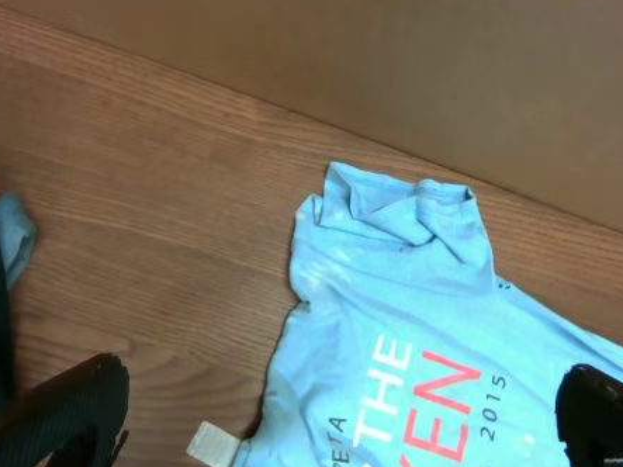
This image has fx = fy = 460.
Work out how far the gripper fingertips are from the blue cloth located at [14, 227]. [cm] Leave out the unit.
34.4
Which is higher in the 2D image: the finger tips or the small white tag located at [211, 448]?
the finger tips
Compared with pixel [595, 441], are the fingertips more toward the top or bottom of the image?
top
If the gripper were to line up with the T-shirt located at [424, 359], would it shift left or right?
right
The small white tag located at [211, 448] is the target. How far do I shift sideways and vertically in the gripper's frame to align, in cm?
left: 10.7; down: 25.1
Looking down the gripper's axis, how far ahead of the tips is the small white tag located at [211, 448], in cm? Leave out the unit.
17.4
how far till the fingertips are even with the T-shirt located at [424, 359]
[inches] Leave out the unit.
9.8
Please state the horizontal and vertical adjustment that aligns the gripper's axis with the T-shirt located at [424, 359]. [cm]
right: 7.1; down: 22.8
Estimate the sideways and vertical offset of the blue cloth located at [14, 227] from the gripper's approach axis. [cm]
left: 24.5; down: 8.0
